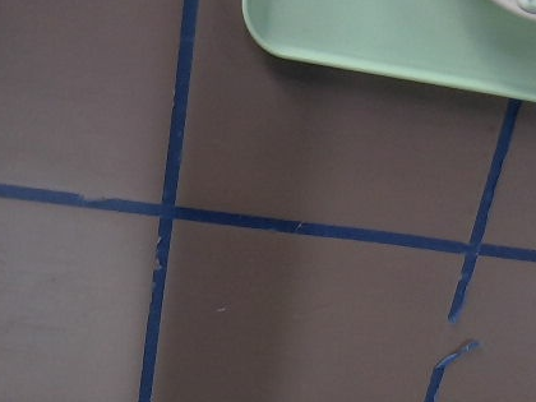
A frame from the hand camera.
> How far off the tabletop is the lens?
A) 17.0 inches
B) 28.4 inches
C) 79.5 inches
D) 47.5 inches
A
